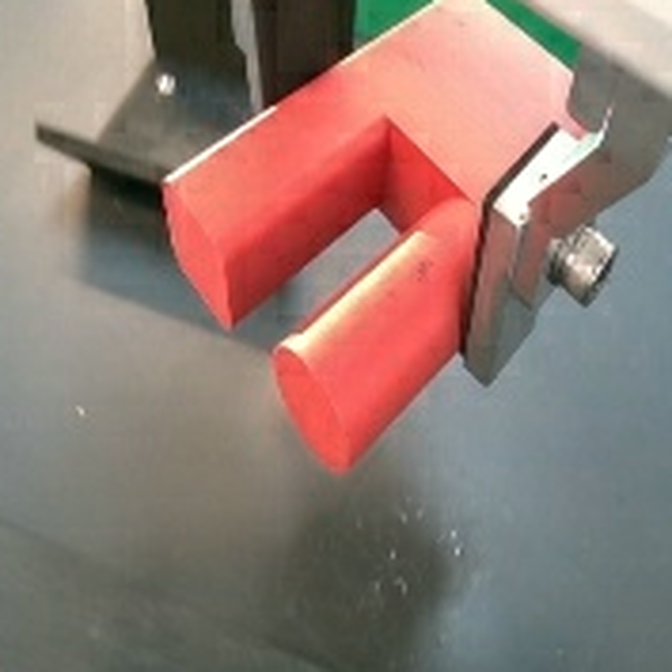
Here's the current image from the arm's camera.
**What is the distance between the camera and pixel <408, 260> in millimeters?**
129 mm

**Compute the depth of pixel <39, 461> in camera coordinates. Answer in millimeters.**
234 mm

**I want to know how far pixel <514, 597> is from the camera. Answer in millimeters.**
213 mm

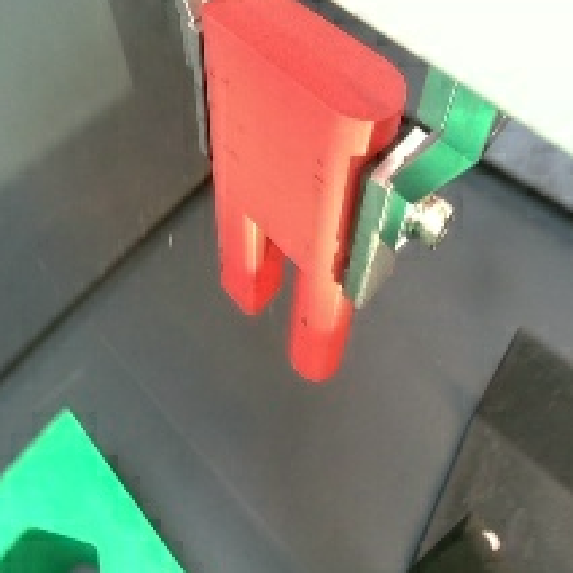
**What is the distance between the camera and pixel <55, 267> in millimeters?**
238 mm

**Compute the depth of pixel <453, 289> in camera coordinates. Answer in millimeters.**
272 mm

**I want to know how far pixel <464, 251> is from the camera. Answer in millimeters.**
287 mm

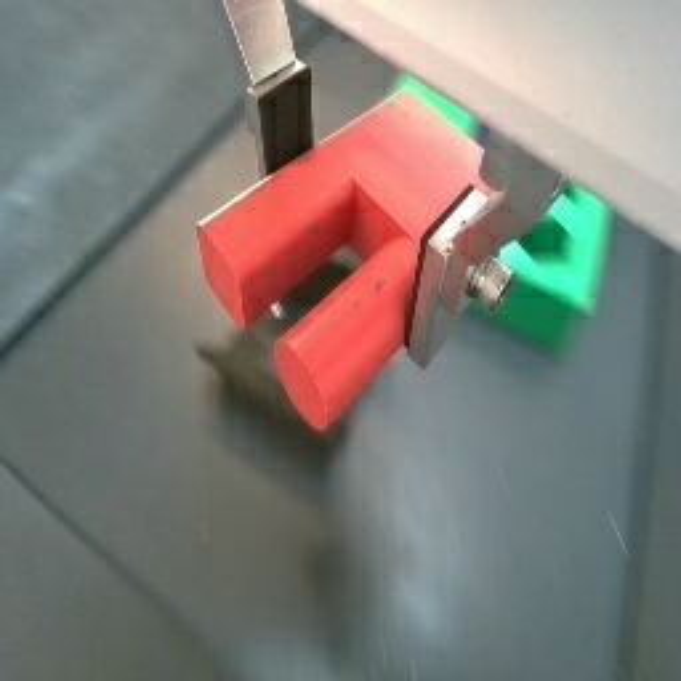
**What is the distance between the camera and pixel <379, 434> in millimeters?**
326 mm

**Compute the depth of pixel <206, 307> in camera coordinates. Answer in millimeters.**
386 mm

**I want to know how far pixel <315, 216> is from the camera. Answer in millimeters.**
143 mm

